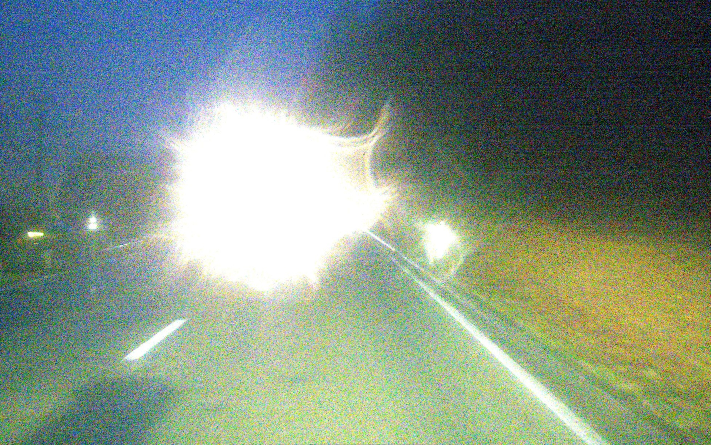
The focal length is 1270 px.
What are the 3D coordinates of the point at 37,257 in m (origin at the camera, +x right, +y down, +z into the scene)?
(-13.15, 1.65, 52.85)

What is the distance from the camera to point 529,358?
1215cm

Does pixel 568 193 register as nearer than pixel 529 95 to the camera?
Yes

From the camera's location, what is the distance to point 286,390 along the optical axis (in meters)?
10.2

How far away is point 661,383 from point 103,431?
4.50 meters

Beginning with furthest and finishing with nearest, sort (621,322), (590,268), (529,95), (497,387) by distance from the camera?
(529,95)
(590,268)
(621,322)
(497,387)

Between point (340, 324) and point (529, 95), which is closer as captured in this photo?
point (340, 324)

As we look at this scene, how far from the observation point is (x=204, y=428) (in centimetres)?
843

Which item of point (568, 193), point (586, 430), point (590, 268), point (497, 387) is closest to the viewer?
point (586, 430)

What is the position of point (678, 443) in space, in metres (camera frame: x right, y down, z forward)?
(2.01, 1.38, 7.83)

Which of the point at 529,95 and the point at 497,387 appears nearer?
the point at 497,387

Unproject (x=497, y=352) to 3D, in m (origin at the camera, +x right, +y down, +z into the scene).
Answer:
(1.48, 1.37, 12.99)

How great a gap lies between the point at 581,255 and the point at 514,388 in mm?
10050

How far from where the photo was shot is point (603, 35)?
28.6m

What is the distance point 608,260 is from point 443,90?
41063 millimetres

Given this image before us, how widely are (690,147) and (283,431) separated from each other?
1555cm

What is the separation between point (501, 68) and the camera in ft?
151

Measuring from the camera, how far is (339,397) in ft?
32.7

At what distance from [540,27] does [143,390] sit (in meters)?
26.3

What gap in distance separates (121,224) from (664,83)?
1461 centimetres

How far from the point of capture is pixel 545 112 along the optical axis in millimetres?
40958

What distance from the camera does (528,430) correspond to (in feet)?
28.3

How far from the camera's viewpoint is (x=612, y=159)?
2935cm
